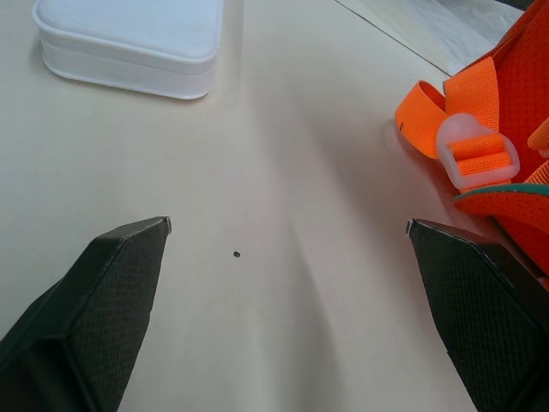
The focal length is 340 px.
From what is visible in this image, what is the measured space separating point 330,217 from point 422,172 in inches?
3.22

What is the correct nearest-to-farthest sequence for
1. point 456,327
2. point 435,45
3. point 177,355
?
1. point 456,327
2. point 177,355
3. point 435,45

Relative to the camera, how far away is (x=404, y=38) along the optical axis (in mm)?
341

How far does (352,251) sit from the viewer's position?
151 millimetres

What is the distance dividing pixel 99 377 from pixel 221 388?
51 millimetres

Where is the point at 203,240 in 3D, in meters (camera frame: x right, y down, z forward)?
(-0.026, 0.014, 0.133)

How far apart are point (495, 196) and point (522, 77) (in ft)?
0.197

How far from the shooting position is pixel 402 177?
0.647 ft

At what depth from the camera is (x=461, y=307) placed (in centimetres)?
7.3

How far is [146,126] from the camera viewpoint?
15.9cm

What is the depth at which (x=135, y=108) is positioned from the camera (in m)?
0.163

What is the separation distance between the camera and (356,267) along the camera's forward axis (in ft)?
0.478

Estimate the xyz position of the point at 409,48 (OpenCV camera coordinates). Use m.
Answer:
(0.137, -0.154, 0.329)

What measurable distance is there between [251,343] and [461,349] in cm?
6.6

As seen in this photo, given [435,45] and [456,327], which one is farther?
[435,45]

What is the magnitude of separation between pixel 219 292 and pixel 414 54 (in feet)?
1.019

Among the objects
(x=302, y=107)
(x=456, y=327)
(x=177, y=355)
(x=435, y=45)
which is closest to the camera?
(x=456, y=327)

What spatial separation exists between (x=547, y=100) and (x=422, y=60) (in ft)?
0.638

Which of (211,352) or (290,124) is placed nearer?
(211,352)

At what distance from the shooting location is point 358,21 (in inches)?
12.99

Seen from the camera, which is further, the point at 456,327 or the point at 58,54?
the point at 58,54

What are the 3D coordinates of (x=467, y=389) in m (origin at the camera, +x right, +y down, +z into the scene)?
(0.041, 0.038, 0.070)

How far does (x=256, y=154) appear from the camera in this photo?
173 millimetres
